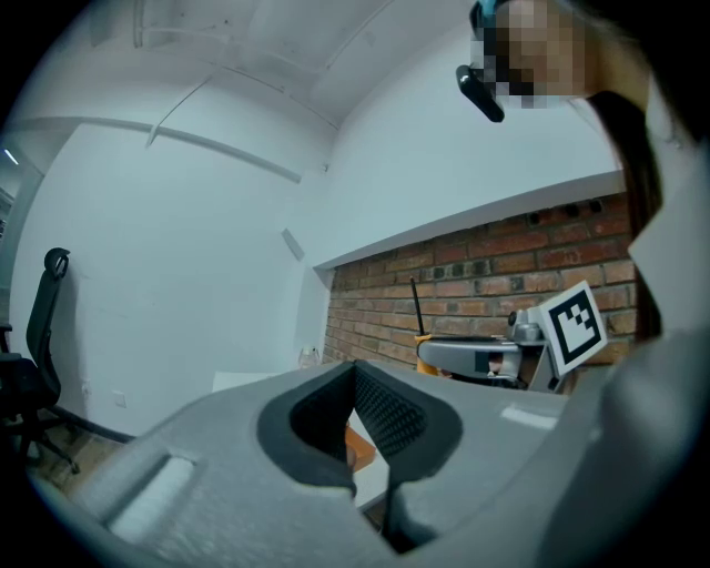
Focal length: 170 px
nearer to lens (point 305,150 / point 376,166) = Point 376,166.
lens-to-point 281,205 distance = 111.5 cm.
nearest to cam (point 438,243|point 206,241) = Point 438,243.
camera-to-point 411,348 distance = 55.9 cm.
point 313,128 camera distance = 129.1 cm.
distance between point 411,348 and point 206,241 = 121.5 cm.
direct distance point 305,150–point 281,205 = 62.5 cm.
